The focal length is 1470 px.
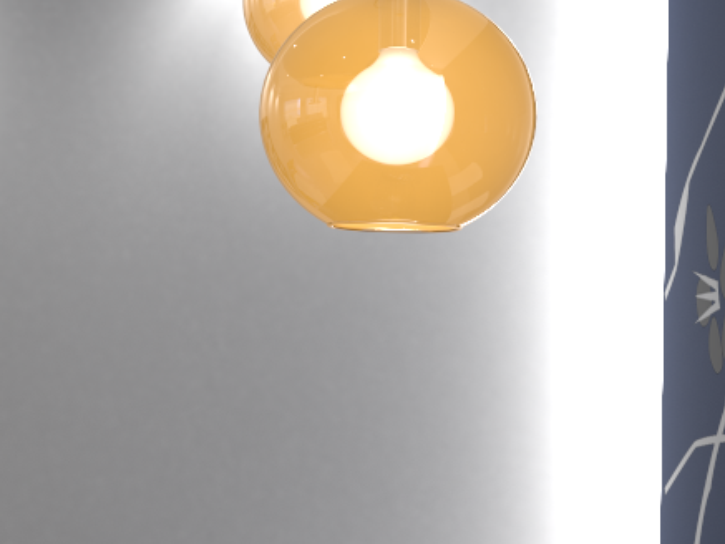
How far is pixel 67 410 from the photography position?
18.5 ft

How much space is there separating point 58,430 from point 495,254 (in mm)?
1839

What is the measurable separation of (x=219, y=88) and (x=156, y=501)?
1627 mm

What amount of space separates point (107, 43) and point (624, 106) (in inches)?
81.7

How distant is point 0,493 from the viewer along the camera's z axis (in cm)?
560

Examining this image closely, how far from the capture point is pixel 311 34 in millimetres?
1808

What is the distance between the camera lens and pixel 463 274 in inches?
230

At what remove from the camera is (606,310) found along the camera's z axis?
5.90 metres

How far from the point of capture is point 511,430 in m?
5.84

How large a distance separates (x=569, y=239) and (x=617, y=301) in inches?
12.2

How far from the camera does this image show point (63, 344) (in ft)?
18.5

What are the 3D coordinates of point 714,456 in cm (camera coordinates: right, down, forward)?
(118, 62, 504)

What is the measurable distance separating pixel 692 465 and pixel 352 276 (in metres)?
1.47

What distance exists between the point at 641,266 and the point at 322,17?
4.27 meters

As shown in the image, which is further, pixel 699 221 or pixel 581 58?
pixel 581 58

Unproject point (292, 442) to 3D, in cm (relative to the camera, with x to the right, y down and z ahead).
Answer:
(-27, 66, 574)

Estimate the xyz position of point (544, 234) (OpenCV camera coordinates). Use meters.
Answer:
(0.72, -0.15, 5.88)

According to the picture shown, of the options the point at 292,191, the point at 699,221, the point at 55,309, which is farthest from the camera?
the point at 55,309

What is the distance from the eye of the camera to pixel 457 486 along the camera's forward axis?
580 cm

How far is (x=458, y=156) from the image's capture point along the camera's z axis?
1.76 metres

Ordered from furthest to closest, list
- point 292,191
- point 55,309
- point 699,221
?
1. point 55,309
2. point 699,221
3. point 292,191

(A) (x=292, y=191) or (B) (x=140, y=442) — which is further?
(B) (x=140, y=442)
